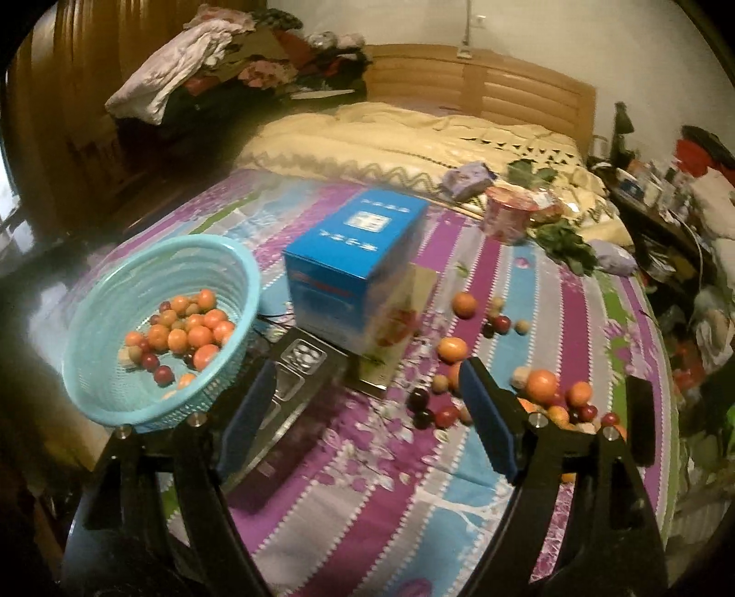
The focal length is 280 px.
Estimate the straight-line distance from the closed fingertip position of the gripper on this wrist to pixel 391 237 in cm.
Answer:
16.1

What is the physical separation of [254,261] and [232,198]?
19.87 inches

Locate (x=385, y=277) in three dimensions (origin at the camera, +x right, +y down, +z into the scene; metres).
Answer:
(0.021, -0.014, 0.263)

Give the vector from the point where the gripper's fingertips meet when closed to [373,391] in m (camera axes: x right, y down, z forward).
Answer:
(0.012, 0.083, 0.195)

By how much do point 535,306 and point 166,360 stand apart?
2.101 ft

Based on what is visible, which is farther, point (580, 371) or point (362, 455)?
point (580, 371)

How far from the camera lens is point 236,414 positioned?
0.076 m

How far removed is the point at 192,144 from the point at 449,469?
1427 mm

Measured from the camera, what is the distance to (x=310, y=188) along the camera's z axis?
30.85 inches

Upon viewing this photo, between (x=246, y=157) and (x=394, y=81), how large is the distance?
1129mm

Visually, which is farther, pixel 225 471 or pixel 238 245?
pixel 238 245

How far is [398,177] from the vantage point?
0.738 m

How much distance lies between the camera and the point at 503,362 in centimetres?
37.3

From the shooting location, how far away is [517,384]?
1.073 feet

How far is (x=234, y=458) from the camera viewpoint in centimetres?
6.7

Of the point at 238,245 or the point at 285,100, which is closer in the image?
the point at 238,245

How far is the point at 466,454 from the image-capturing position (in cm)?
27.9

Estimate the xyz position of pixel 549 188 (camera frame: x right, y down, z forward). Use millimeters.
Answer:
(523, -290, 628)

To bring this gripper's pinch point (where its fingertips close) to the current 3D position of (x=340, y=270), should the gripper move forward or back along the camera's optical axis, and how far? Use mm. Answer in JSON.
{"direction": "forward", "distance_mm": 94}

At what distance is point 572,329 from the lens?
0.399 metres

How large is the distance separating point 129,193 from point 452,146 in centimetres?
157.9

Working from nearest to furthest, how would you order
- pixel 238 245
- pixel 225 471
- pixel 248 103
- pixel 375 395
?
pixel 225 471
pixel 375 395
pixel 238 245
pixel 248 103

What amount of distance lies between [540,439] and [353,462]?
0.272m

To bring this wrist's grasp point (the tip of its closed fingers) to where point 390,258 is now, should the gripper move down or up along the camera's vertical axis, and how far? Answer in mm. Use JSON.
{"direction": "up", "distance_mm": 67}

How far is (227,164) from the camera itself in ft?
3.834

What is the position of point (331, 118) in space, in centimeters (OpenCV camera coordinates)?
(-14.6, -80.8, 113.2)

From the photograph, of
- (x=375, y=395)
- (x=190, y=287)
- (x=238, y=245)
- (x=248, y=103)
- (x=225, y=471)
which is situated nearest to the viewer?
(x=225, y=471)
